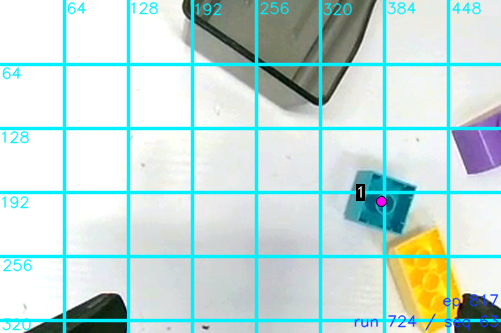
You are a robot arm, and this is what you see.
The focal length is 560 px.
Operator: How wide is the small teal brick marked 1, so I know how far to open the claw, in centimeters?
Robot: Looks like 3.7 centimeters.
